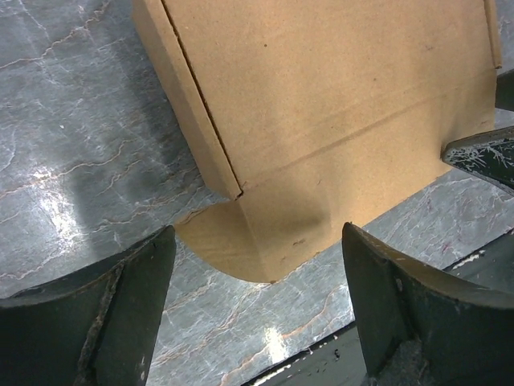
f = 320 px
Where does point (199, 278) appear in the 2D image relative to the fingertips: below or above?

Point (199, 278) appears below the fingertips in the 2D image.

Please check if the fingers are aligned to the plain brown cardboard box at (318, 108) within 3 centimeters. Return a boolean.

False

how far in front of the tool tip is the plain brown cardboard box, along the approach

Around 3.8 centimeters to go.

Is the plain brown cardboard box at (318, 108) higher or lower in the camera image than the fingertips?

In the camera image, the plain brown cardboard box at (318, 108) appears higher than the fingertips.

